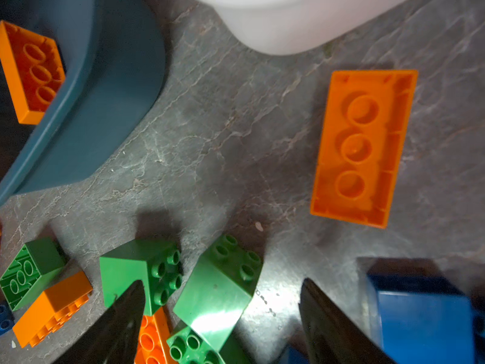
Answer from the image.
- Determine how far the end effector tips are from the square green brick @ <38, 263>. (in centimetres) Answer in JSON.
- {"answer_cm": 17.4}
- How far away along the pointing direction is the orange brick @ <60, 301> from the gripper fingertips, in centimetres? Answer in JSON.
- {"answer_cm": 4.2}
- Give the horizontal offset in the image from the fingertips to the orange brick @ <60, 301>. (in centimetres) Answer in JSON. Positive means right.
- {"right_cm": -12.4}
